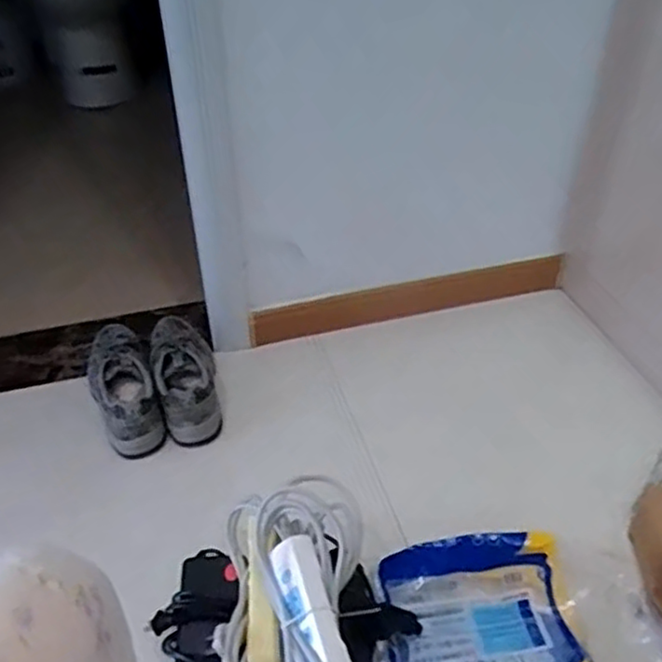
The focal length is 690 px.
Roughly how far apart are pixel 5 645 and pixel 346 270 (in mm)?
1010

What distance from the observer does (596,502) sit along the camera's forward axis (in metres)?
1.10

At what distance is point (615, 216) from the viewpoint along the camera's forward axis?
1.19 meters

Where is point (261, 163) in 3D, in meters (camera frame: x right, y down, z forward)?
(-0.114, -0.274, 1.123)

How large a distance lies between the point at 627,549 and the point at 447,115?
776mm

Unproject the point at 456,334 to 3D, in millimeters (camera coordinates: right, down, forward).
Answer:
(243, 6, 1331)

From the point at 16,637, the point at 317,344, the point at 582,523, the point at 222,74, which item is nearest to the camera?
the point at 16,637

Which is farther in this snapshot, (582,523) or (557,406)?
(557,406)

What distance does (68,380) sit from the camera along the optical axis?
1.24m

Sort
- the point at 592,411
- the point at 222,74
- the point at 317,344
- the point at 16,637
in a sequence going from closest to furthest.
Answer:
the point at 16,637
the point at 222,74
the point at 592,411
the point at 317,344

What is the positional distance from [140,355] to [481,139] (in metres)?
0.74

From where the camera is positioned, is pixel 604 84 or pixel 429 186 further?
pixel 429 186

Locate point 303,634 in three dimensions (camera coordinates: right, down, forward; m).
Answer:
(-0.028, 0.306, 0.693)

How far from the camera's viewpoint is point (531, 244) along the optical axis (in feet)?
4.45

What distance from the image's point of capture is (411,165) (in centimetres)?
124.7

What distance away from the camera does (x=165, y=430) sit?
1089 mm

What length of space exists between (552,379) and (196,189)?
71.3 cm

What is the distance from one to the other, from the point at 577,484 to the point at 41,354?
987 mm

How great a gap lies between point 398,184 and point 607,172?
0.36 meters

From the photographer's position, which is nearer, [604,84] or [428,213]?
[604,84]

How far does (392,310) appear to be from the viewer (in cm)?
135.5

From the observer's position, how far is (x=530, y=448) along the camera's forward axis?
1.21 meters

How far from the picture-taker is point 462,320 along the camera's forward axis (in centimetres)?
134.8
